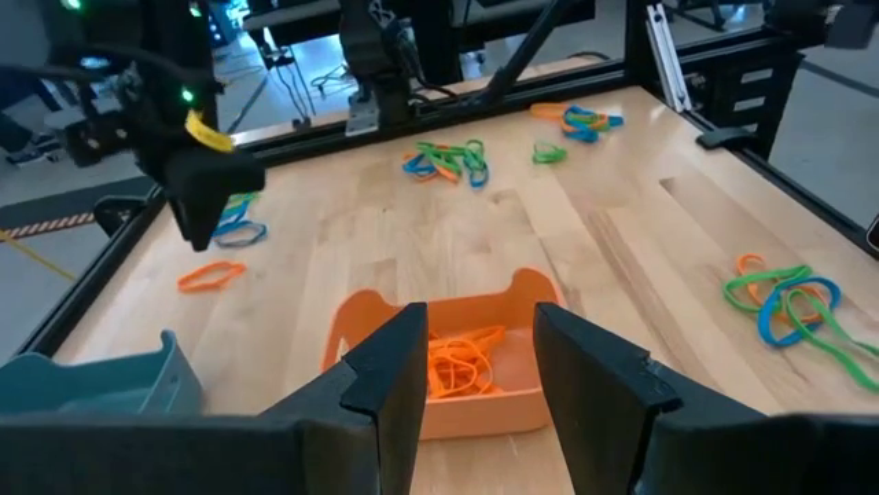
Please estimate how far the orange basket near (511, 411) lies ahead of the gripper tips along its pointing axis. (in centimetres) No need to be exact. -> 11 cm
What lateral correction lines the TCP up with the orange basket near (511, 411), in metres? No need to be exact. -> right: 0.03 m
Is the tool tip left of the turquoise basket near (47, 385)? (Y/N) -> N
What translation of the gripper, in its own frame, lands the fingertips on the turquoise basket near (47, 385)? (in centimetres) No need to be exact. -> left: 33 cm / down: 17 cm / forward: 20 cm
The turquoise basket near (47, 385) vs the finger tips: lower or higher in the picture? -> lower
